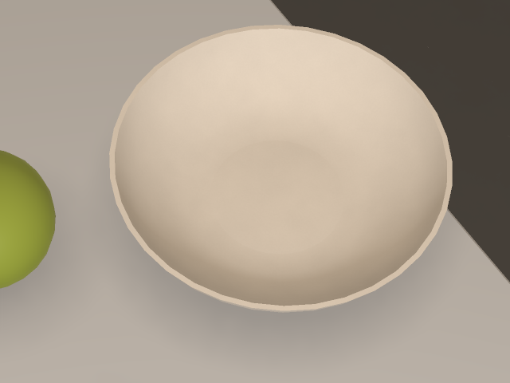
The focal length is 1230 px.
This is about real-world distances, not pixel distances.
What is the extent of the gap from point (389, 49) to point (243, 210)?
1.26 meters

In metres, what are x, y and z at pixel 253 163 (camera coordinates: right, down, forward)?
(-0.001, -0.017, 0.749)

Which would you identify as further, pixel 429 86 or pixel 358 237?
pixel 429 86

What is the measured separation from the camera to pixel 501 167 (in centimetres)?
184.0

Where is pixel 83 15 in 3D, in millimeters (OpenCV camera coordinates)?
(-113, -116, 811)

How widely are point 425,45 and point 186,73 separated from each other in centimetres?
126.2

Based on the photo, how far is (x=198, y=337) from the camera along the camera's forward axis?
0.69m

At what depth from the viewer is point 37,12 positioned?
811 millimetres

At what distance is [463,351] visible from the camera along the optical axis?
2.267 ft

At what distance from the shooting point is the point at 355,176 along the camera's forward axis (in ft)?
2.45

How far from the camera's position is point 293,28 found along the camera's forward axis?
754 mm

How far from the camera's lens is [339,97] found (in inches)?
29.98

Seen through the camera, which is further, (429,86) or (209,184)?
(429,86)

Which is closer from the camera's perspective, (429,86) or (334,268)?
(334,268)

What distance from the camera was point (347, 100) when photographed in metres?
0.76

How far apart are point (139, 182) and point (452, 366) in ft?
0.68

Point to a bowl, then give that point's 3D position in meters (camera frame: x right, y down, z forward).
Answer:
(280, 167), at (0.016, -0.014, 0.748)

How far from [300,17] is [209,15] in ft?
3.88
